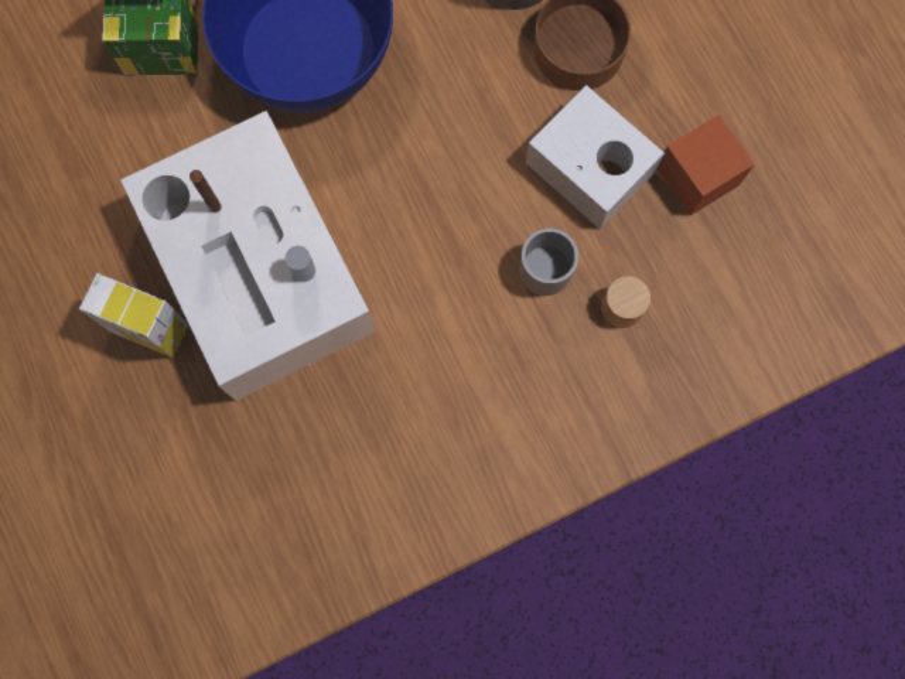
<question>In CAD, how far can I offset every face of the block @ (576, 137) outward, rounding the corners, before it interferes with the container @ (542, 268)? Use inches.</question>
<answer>About 1.3in.</answer>
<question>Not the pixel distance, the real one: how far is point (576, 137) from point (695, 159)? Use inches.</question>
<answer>About 3.5in.</answer>
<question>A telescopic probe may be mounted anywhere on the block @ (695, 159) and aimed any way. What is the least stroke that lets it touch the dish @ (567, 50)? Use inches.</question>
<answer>About 3.1in.</answer>
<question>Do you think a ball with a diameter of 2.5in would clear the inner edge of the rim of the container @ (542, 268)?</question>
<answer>No.</answer>
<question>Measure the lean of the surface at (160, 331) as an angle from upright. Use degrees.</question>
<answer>About 0°.</answer>
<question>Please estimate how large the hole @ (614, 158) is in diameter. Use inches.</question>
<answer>About 1.1in.</answer>
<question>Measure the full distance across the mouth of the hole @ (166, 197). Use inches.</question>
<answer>About 1.3in.</answer>
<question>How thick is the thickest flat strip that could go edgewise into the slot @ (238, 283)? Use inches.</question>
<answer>About 0.9in.</answer>
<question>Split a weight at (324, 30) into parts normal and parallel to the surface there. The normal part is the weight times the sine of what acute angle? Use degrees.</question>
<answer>About 90°.</answer>
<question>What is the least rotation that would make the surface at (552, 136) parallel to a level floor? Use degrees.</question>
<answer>About 0°.</answer>
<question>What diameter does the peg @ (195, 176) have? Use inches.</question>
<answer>About 0.4in.</answer>
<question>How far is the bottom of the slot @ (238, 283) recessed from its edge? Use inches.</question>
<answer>About 0.8in.</answer>
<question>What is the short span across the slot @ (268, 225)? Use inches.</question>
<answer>About 0.6in.</answer>
